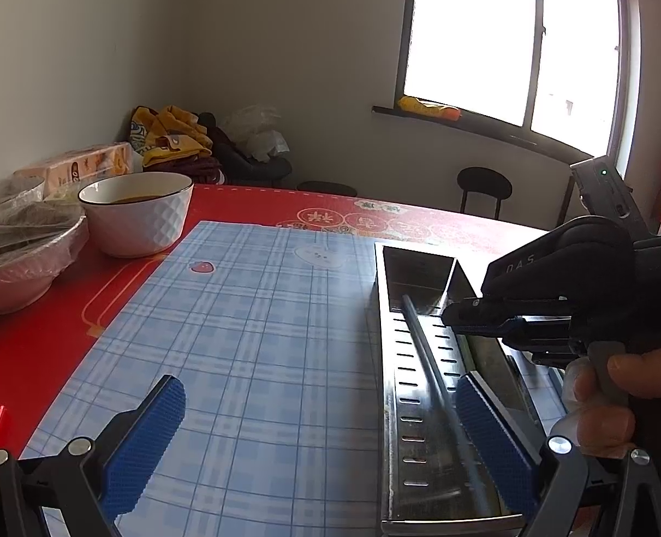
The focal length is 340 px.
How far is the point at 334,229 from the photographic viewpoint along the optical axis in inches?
19.05

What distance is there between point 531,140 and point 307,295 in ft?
5.197

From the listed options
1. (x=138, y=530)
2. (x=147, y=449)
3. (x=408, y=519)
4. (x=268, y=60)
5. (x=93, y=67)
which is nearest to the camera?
(x=147, y=449)

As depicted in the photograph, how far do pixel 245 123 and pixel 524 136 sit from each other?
1271 millimetres

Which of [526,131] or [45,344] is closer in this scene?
[45,344]

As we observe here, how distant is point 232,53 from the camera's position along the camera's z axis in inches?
42.67

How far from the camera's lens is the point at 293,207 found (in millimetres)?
555

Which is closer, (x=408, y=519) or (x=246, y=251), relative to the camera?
(x=408, y=519)

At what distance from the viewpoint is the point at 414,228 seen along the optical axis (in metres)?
0.538

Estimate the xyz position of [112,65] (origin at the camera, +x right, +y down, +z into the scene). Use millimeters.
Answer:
(-577, -554, 639)

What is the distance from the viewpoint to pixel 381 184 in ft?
4.375

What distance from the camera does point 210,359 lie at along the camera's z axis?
0.224m

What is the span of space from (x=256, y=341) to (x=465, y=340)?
0.175 m

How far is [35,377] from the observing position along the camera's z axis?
0.538ft

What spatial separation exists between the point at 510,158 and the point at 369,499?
1.510m

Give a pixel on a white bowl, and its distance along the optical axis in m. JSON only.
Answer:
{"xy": [135, 222], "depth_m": 0.306}

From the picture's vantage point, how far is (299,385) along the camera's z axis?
215mm

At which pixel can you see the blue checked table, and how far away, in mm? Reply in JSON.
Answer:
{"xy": [239, 353], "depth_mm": 234}

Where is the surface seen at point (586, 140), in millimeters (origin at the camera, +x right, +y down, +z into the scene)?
(1417, -716, 1356)
